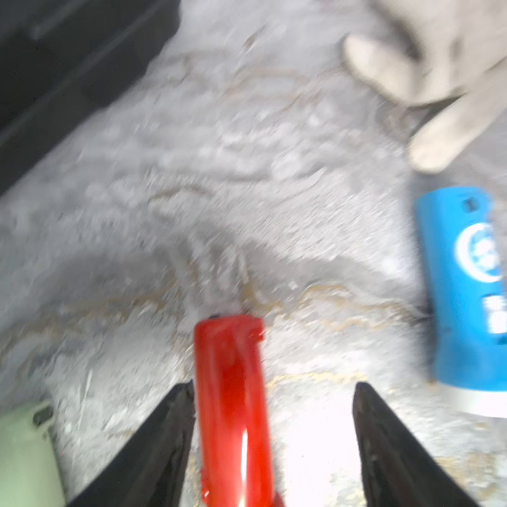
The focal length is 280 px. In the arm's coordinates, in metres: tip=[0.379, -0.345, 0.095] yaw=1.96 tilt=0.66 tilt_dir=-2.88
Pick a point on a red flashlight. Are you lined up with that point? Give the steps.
Red flashlight: at (229, 396)
Spot straight below the gripper: (264, 363)
Offset right in the picture ≈ -0.017 m
Offset up in the picture ≈ -0.012 m
Picture right, in the arm's axes = (cos(yaw), sin(yaw)) = (cos(1.96), sin(1.96)) = (-0.379, 0.925)
Picture up, in the arm's axes = (-sin(yaw), cos(yaw)) = (-0.925, -0.379)
Move = offset right × picture right + offset up × picture up = -0.017 × (-0.379, 0.925) + (-0.012) × (-0.925, -0.379) = (0.018, -0.011) m
New position = tip + move = (0.379, -0.345) + (0.018, -0.011) = (0.397, -0.356) m
Distance to move = √(0.018² + (-0.011)²) = 0.021 m
Lined up (within 0.02 m)? 0.021 ≥ 0.02, so no
